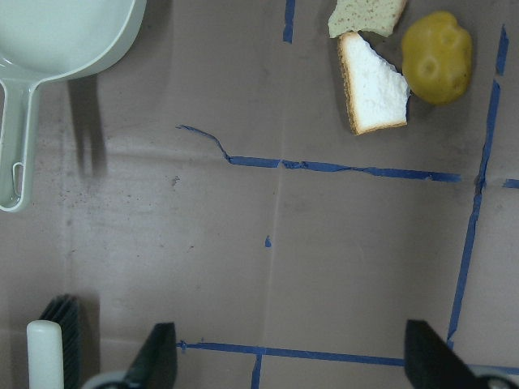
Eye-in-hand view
> If only the left half of the picture were kept, would the pale green dustpan be cropped out?
no
> In the unaltered camera image, is the pale green dustpan to the left or right of the gripper?
left
